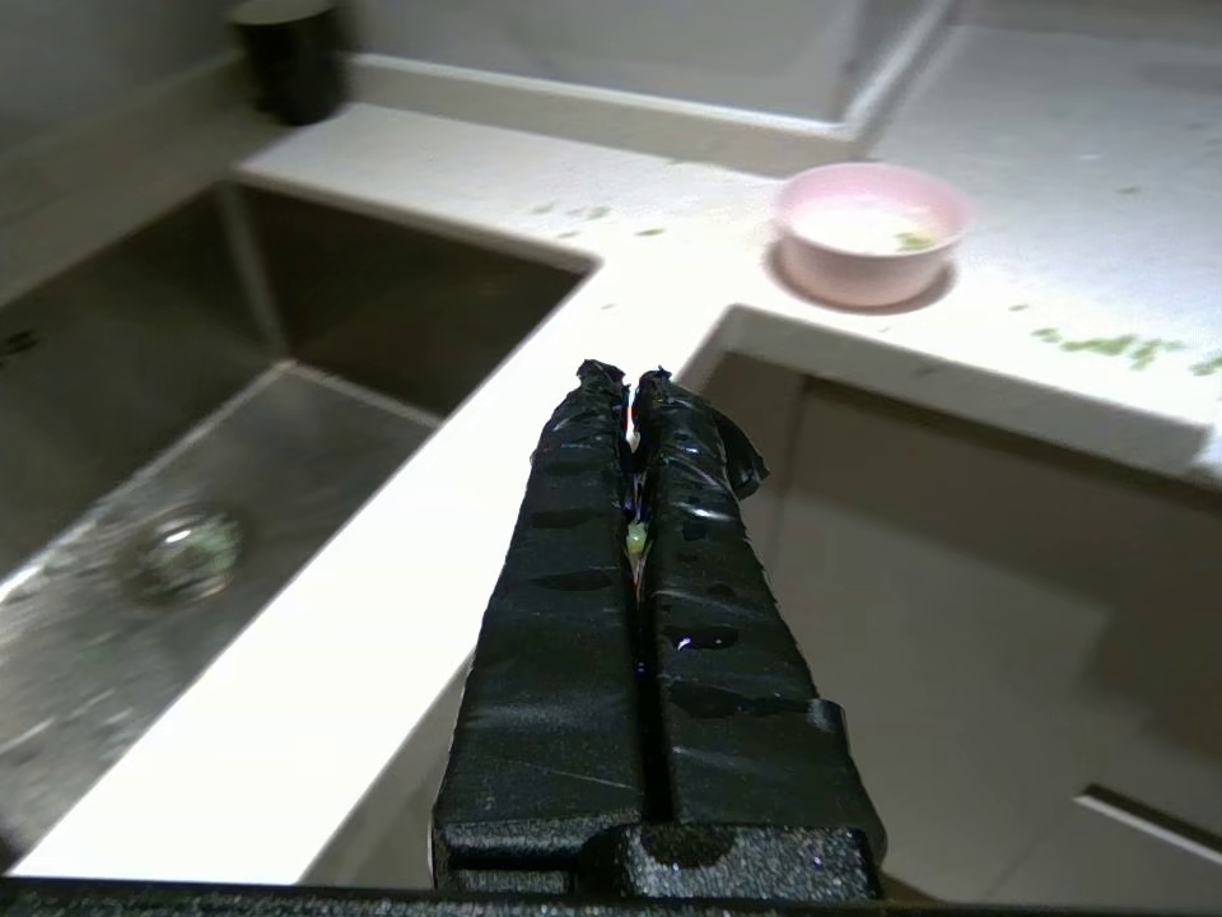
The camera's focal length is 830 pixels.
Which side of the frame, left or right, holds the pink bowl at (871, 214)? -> right
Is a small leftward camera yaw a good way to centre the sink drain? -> yes
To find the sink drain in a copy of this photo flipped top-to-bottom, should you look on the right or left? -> left
